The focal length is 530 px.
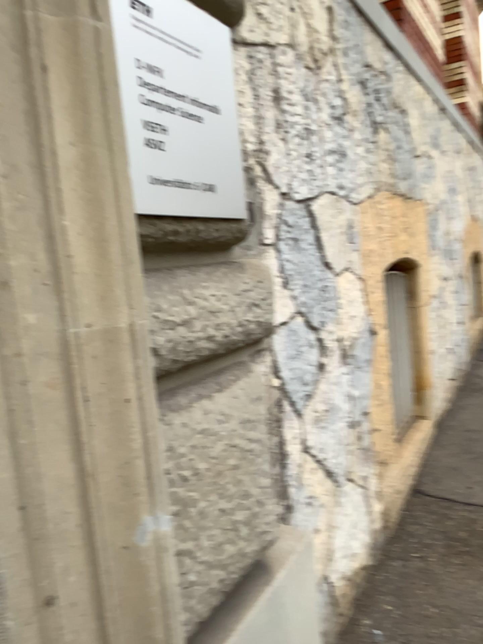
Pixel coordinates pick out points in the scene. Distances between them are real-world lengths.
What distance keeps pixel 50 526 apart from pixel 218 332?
521 mm

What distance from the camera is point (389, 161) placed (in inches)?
106

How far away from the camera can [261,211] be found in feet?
4.80

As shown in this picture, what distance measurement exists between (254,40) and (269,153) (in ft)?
0.99

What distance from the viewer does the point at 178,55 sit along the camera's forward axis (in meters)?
0.98

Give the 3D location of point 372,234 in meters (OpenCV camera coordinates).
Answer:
(0.60, -0.37, 2.41)

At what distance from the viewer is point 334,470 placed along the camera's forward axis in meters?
1.90

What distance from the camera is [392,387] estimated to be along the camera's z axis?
2.60 m

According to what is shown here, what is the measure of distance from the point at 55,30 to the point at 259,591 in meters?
1.16

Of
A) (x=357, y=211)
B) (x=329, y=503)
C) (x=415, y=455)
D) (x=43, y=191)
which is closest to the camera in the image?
(x=43, y=191)

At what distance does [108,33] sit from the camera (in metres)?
0.71

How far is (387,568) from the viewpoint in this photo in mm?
2188

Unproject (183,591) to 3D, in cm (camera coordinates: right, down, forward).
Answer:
(-10, 50, 96)

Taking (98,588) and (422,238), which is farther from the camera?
(422,238)

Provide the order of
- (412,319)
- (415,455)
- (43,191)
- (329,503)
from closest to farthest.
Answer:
(43,191) → (329,503) → (415,455) → (412,319)

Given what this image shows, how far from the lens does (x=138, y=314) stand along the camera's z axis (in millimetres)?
757

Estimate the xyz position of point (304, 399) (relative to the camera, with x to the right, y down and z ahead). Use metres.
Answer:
(0.20, 0.27, 1.68)

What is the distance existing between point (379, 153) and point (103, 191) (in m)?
2.11

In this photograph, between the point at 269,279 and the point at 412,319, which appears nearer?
the point at 269,279

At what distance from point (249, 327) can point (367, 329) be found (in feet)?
4.03

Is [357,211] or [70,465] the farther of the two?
[357,211]

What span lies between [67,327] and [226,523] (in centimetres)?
60

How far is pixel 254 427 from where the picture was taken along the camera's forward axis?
1195 mm
